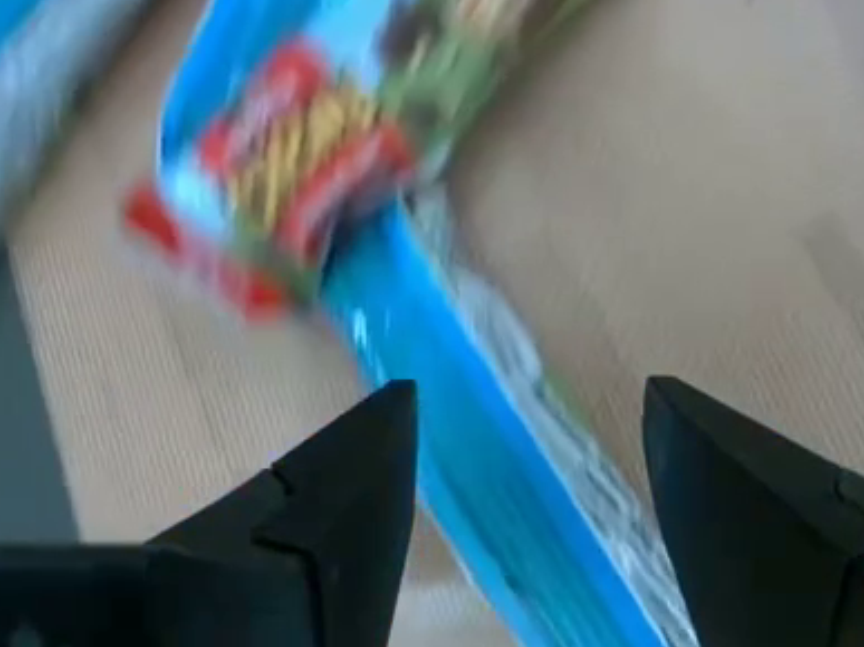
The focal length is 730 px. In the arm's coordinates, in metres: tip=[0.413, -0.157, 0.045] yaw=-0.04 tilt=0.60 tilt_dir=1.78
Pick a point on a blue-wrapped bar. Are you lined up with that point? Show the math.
Blue-wrapped bar: pixel (498, 462)
Spot straight below the gripper: (551, 424)
Error right in the image ~ -0.010 m
Error up in the image ~ -0.007 m
Image right, in the arm's axes = (cos(yaw), sin(yaw)) = (cos(-0.04), sin(-0.04)) = (0.999, -0.040)
Image up, in the arm's axes = (-sin(yaw), cos(yaw)) = (0.040, 0.999)
Move = error right * image right + error up * image up = -0.010 * (0.999, -0.040) + (-0.007) * (0.040, 0.999) = (-0.010, -0.007) m
New position = tip + move = (0.413, -0.157) + (-0.010, -0.007) = (0.403, -0.164) m
Distance to move = sqrt((-0.010)**2 + (-0.007)**2) = 0.012 m
Lined up (within 0.02 m)? 0.012 < 0.02, so yes
